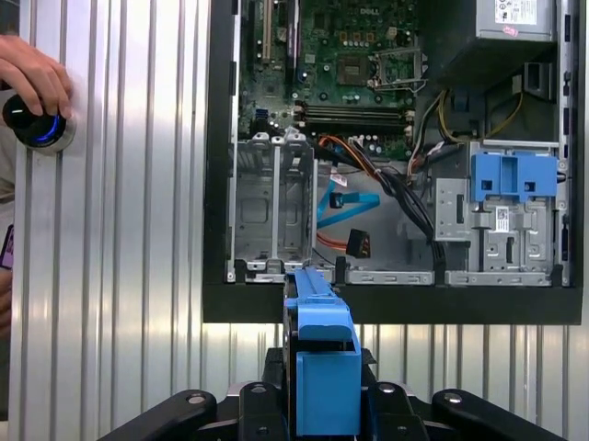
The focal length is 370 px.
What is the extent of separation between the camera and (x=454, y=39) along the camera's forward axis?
0.403 m

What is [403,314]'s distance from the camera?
337 mm

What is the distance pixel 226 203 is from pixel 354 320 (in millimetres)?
157

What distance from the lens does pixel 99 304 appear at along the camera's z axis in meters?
0.492

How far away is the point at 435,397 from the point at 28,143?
1.798 ft

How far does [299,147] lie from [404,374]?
0.352 m

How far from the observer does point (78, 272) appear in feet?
1.604

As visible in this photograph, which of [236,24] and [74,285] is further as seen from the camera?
[74,285]

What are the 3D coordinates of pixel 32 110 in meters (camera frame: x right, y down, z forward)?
(-0.310, -0.136, 0.431)

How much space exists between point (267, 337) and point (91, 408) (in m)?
0.252

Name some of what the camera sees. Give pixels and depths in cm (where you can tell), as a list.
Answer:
- button (37,128): 44.8 cm
- computer case (387,309): 33.6 cm
- slatted table (138,277): 49.4 cm
- grey cage (271,215)
- disk (323,354): 11.8 cm

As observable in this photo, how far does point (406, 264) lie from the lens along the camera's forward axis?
510 millimetres

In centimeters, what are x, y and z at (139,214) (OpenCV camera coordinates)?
(-20.8, -1.4, 49.6)

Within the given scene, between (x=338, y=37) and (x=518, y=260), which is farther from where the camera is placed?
(x=338, y=37)

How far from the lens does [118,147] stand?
0.496m

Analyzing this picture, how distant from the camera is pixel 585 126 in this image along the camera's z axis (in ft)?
1.132

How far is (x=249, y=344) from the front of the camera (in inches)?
19.65

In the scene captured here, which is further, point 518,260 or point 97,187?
point 97,187
